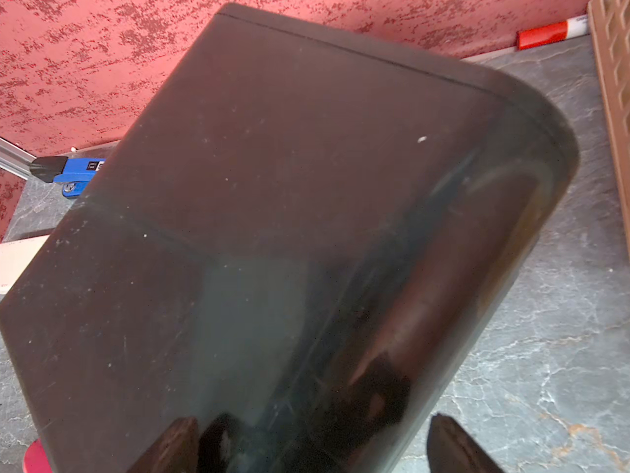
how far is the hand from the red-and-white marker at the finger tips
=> Around 38.5 cm.
